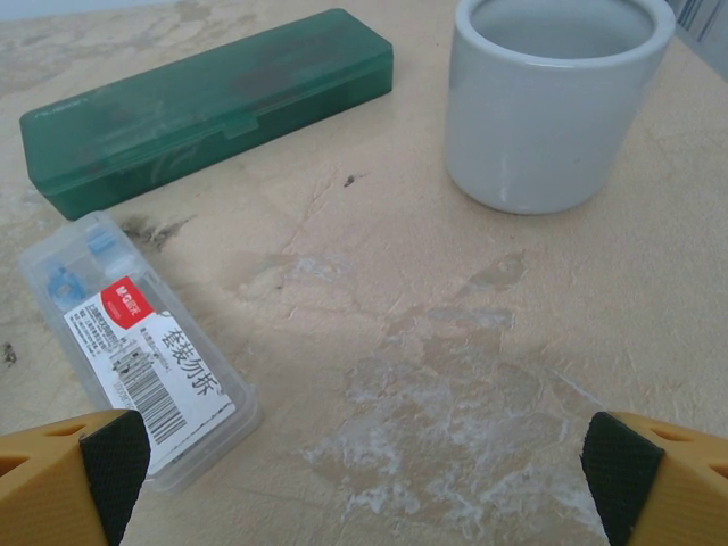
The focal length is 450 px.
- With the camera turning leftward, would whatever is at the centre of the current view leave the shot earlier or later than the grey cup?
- Later.
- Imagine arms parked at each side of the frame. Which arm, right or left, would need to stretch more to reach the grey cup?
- Left.
